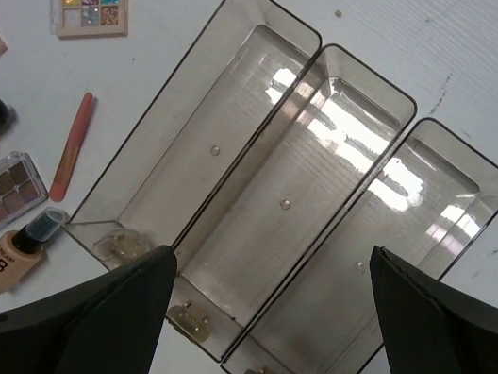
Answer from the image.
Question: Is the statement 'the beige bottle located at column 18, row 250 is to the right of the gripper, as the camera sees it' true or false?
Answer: False.

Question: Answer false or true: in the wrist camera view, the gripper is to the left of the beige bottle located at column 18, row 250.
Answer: False.

